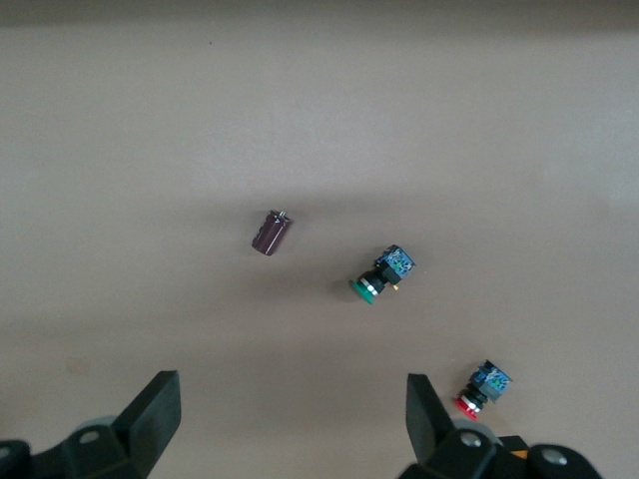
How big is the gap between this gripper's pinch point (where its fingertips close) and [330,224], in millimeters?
347

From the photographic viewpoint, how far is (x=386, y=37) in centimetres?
46.6

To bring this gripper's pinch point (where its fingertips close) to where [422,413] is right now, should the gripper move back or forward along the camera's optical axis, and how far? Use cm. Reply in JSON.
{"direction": "back", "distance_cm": 4.1}

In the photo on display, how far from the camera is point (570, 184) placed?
0.51 metres

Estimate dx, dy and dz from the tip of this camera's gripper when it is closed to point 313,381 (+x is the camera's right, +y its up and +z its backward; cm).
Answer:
(-0.2, -13.6, -37.2)

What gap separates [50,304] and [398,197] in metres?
0.47

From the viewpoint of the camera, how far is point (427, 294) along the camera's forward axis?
1.720 feet

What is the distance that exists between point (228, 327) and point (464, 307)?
32.3 centimetres

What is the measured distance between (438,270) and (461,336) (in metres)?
0.10

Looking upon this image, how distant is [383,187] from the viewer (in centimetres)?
49.6

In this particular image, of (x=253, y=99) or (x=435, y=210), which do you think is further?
(x=435, y=210)

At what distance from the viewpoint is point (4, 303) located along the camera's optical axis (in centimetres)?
49.3

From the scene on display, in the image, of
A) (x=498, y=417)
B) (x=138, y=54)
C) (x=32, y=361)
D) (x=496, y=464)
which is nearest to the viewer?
(x=496, y=464)

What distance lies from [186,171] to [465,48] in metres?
0.38

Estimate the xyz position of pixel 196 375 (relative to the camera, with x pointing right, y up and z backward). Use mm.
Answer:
(-171, -184, -524)

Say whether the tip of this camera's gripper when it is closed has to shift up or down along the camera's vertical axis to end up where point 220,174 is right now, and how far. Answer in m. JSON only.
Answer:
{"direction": "up", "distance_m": 0.143}

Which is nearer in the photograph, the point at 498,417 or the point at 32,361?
the point at 32,361

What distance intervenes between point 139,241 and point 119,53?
226mm

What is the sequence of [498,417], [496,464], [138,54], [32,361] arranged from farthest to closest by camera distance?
1. [498,417]
2. [32,361]
3. [138,54]
4. [496,464]

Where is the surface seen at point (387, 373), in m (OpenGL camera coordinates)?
(0.092, -0.186, -0.540)

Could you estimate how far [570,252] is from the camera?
1.728ft

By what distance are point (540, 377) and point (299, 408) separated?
0.35m

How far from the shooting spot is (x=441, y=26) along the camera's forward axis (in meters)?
0.47

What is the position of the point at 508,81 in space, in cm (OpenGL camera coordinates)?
(23.5, 20.2, -48.3)

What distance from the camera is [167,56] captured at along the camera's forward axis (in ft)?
1.49

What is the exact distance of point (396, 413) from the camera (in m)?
0.55

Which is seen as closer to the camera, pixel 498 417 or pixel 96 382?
pixel 96 382
